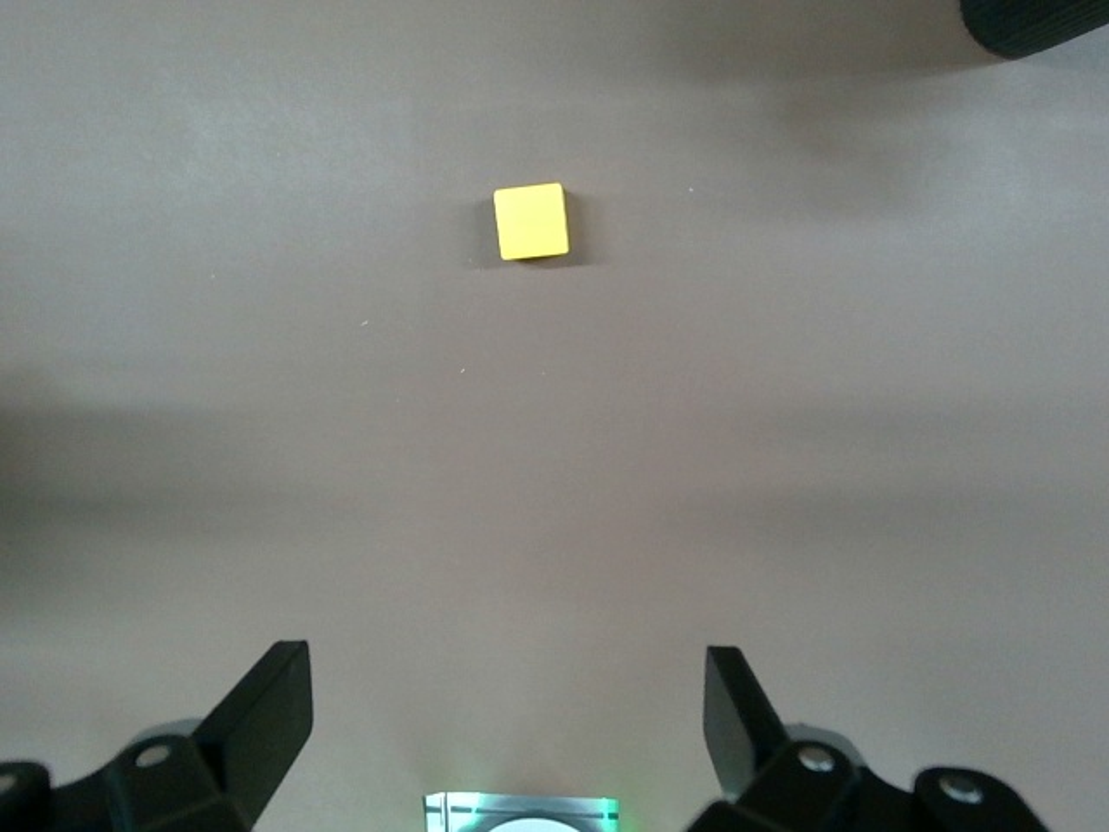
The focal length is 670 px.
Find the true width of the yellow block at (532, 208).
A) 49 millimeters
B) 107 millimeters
A) 49 millimeters
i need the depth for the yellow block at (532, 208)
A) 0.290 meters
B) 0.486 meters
B) 0.486 meters
